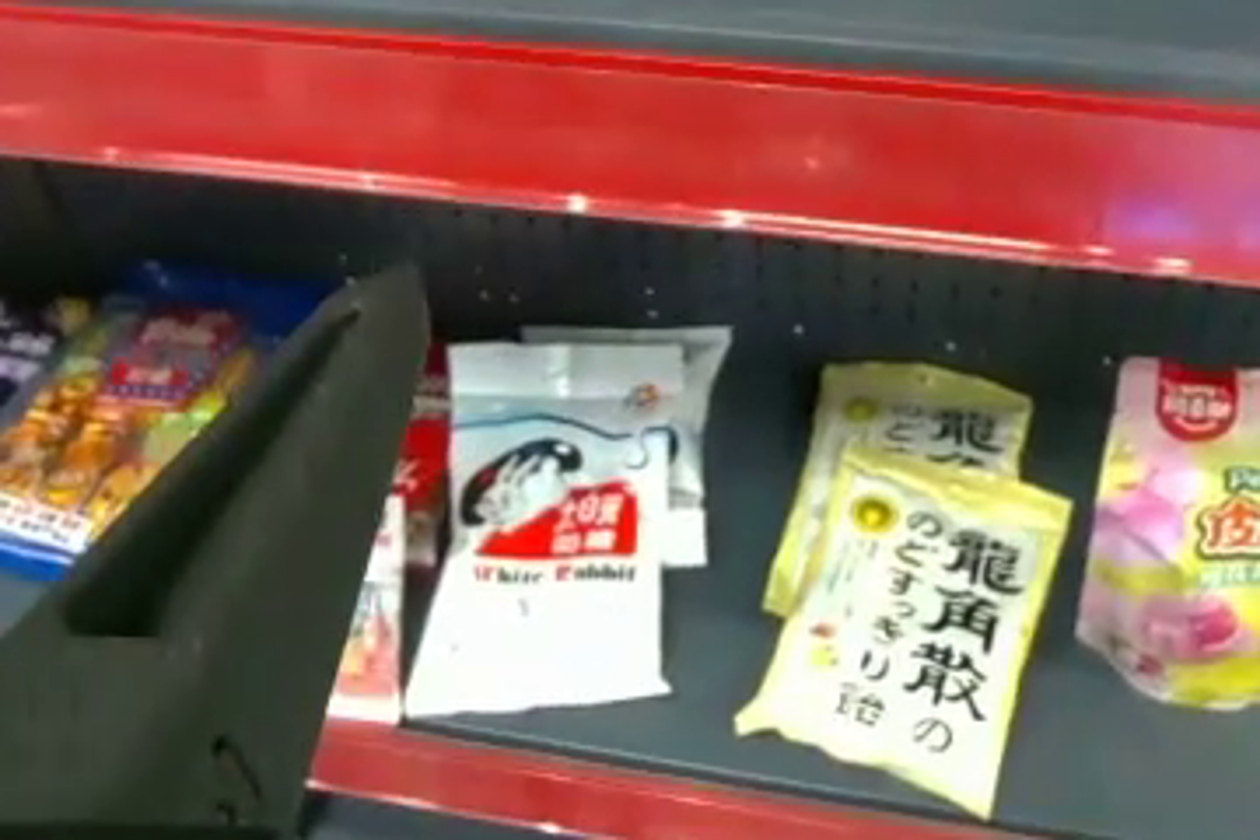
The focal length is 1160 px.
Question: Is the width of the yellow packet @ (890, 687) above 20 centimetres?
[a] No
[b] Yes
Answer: a

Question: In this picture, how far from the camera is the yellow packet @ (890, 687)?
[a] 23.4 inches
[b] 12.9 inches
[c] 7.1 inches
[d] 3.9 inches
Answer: a

